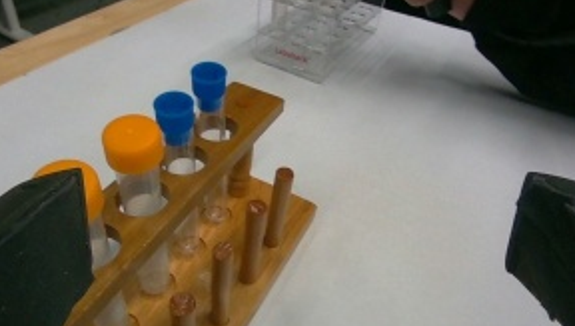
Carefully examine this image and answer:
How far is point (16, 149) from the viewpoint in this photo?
0.315 m

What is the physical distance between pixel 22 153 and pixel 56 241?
0.288 metres

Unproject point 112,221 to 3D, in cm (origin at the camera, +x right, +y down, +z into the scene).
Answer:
(-7.0, 2.3, 16.9)

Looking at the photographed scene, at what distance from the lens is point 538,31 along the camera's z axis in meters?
0.379

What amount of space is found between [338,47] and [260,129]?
0.262 m

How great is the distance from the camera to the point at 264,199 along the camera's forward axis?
287 millimetres

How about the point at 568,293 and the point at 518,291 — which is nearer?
the point at 568,293

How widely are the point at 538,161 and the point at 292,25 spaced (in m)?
0.253

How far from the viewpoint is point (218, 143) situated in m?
0.215

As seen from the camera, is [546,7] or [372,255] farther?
[546,7]

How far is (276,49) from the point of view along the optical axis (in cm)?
44.7

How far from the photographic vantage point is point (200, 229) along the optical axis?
0.859ft

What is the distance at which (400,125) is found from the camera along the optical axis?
0.400 meters

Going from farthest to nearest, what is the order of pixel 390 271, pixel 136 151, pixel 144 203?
pixel 390 271
pixel 144 203
pixel 136 151

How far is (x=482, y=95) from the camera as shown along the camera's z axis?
18.00 inches

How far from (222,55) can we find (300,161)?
18.1 centimetres

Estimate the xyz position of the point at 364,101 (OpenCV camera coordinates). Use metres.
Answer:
(0.073, -0.059, 0.422)
